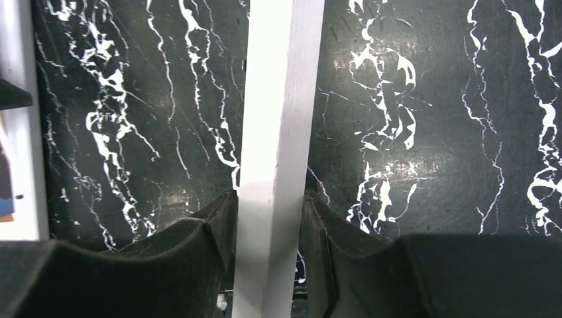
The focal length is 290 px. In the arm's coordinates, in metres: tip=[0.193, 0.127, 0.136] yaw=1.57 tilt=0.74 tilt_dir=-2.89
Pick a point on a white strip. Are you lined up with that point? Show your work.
White strip: pixel (28, 228)
Where the gripper would land if lowered vertically: (266, 195)
Error right in the image ≈ -0.305 m
Error up in the image ≈ -0.083 m
Image right, in the arm's axes = (cos(yaw), sin(yaw)) = (cos(1.57), sin(1.57)) = (0.001, 1.000)
Image up, in the arm's axes = (-sin(yaw), cos(yaw)) = (-1.000, 0.001)
Move = error right × image right + error up × image up = -0.305 × (0.001, 1.000) + (-0.083) × (-1.000, 0.001) = (0.083, -0.305) m
New position = tip + move = (0.193, 0.127) + (0.083, -0.305) = (0.276, -0.178) m
Distance to move = √(0.083² + (-0.305)²) = 0.316 m
Lined up (within 0.02 m)? 0.316 ≥ 0.02, so no
